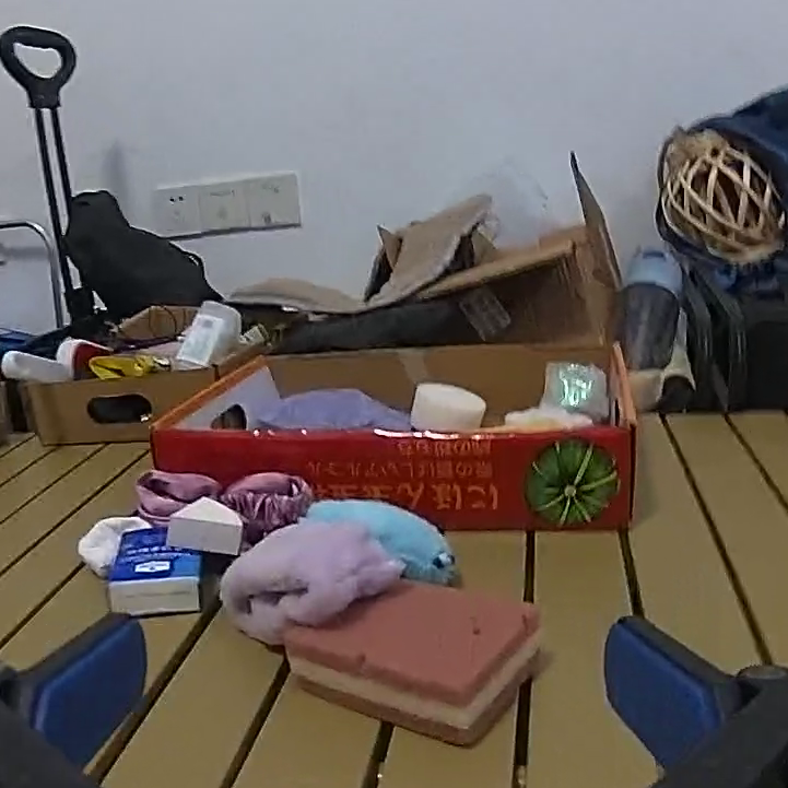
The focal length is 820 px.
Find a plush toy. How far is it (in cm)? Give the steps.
Pixel: (415, 541)
Endpoints: (329, 500), (457, 571)
Size in the image = √((457 − 329)² + (571 − 500)²) = 146 px
Physical size ≈ 7.9 cm
Distance = focal length × physical size / size in the image = 820 × 7.9 / 146 = 44.4 cm
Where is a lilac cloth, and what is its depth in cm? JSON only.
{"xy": [306, 571], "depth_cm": 36.8}
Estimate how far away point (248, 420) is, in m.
0.696
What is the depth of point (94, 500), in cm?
63.4
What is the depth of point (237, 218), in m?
1.299
